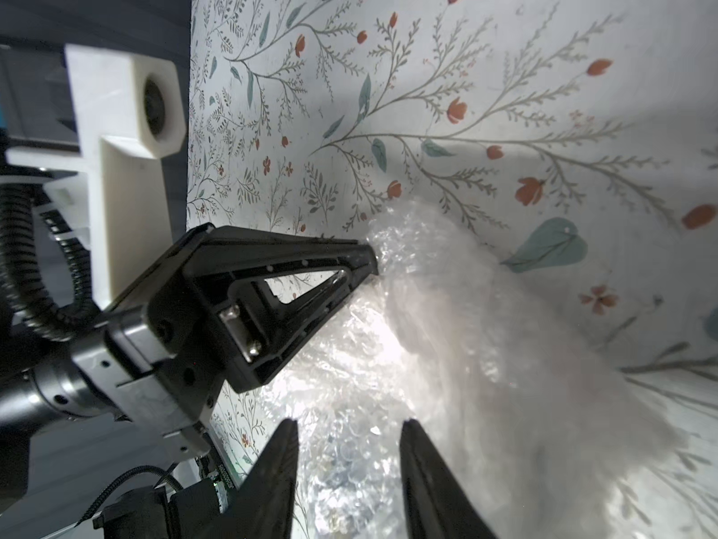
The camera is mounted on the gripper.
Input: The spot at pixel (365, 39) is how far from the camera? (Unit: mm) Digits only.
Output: 198
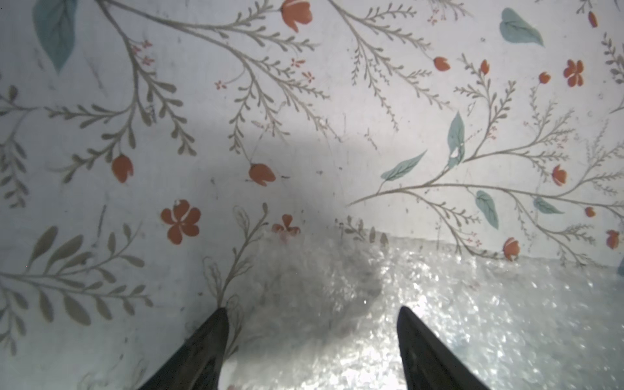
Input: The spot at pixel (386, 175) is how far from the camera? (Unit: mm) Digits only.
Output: 113
